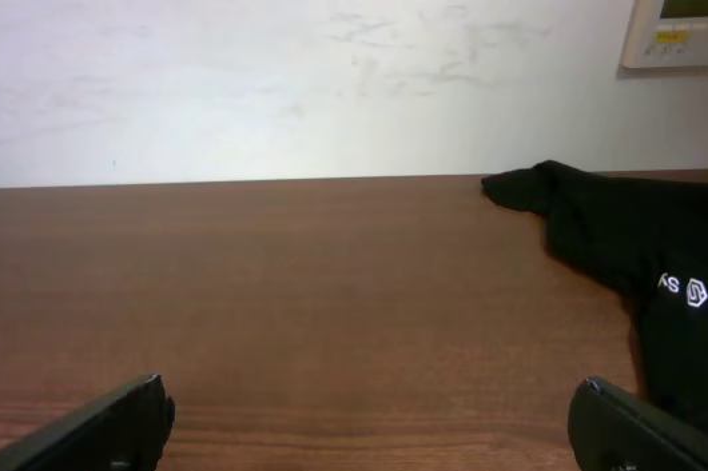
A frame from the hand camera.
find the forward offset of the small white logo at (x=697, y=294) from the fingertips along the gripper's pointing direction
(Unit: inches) 8.8
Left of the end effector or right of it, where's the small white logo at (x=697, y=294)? right
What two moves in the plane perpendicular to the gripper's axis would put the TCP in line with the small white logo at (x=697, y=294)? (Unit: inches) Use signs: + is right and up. [10.2, -4.4]
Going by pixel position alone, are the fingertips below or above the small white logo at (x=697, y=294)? below
